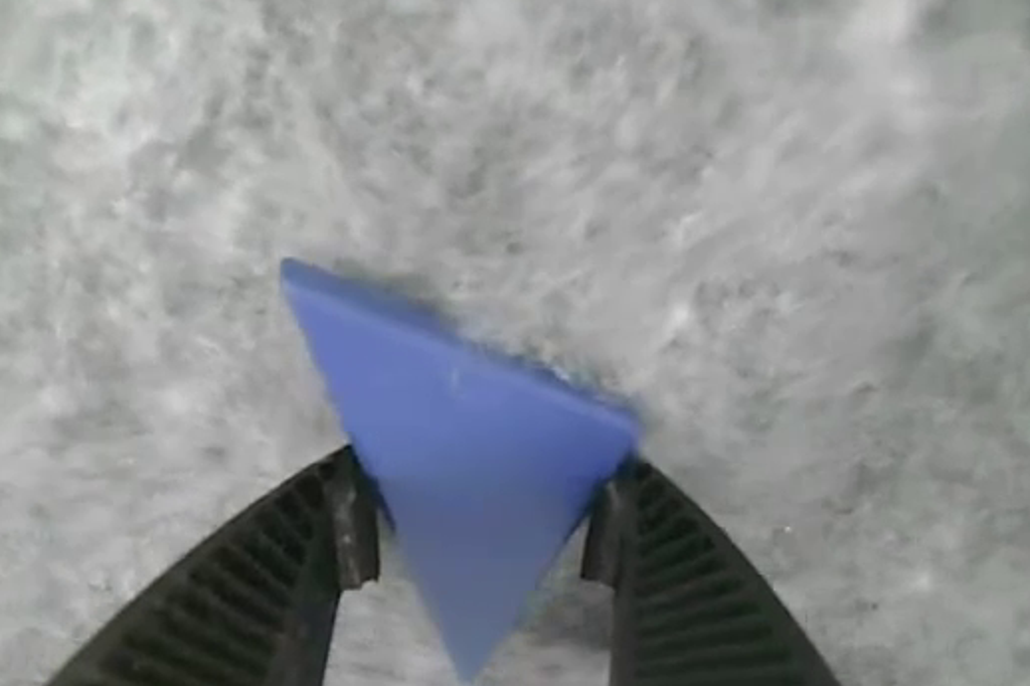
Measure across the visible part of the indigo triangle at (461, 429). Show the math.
True size ≈ 2.8 cm
Endpoints: (369, 473), (565, 381)
Size in pixels = √((565 − 369)² + (473 − 381)²) = 217 px
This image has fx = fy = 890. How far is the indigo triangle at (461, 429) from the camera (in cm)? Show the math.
Distance = focal length × true size ÷ size in pixels = 890 × 2.8 ÷ 217 = 11.5 cm
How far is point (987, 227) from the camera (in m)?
0.10
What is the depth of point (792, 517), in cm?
12.2
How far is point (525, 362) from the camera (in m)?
0.11
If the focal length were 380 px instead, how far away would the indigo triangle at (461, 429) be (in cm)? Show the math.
Distance = focal length × true size ÷ size in pixels = 380 × 2.8 ÷ 217 = 4.9 cm
